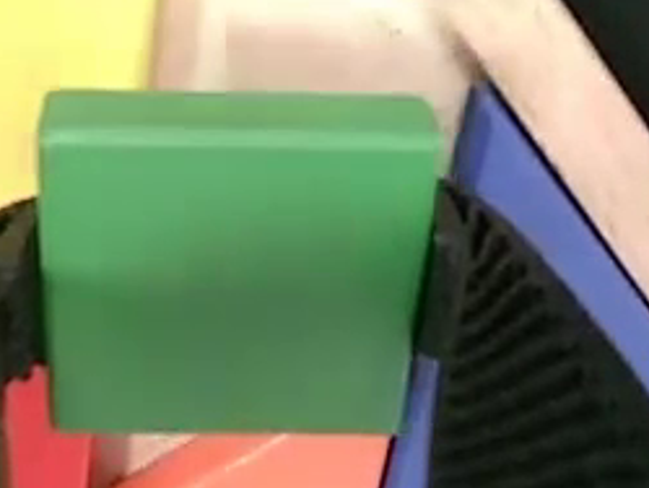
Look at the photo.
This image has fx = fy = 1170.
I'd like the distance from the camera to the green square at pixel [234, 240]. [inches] It's 4.6 in away.
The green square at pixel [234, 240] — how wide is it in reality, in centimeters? It's about 3.9 cm across.
